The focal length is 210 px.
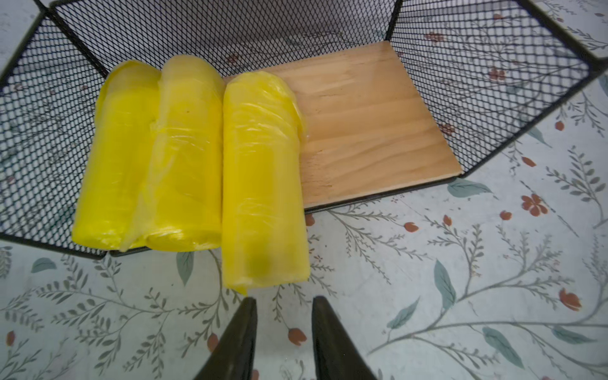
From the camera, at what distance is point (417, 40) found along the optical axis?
23.7 cm

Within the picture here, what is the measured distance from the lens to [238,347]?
0.218 ft

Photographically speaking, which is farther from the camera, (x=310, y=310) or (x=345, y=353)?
(x=310, y=310)

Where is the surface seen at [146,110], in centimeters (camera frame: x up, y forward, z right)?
(5.6, 16.2, -10.8)

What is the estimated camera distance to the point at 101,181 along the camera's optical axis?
0.446 feet

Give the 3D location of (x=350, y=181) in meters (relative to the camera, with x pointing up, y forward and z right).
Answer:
(0.005, 0.161, 0.046)

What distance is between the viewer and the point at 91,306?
0.518 ft

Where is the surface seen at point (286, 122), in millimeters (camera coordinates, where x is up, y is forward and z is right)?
(42, 144, -2)

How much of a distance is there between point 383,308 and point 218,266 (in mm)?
117

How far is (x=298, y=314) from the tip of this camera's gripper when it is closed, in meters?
0.055

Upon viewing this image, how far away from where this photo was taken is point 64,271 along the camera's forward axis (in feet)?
0.561

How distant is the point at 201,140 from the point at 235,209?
52 mm

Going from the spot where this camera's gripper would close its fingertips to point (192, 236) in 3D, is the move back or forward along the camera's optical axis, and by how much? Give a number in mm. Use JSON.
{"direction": "forward", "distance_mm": 26}

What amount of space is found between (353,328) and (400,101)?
6.87 inches

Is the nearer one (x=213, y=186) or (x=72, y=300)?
(x=213, y=186)

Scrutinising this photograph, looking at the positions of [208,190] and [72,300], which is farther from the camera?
[72,300]

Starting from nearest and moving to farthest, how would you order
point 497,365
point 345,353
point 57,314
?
point 345,353 < point 497,365 < point 57,314

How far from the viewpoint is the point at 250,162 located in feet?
0.420

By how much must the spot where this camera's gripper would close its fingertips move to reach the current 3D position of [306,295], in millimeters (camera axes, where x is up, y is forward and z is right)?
(-19, 51, 11)

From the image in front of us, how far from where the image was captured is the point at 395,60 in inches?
8.35

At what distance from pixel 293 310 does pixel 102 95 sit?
213 mm

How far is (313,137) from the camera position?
179 millimetres

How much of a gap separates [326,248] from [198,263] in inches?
3.84

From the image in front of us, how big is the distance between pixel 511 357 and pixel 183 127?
0.236 meters

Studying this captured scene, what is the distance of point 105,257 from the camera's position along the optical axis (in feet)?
0.566

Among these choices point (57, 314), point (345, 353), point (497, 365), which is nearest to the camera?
point (345, 353)

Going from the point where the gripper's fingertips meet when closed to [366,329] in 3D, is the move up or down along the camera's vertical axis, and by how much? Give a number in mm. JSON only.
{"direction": "down", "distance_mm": 33}
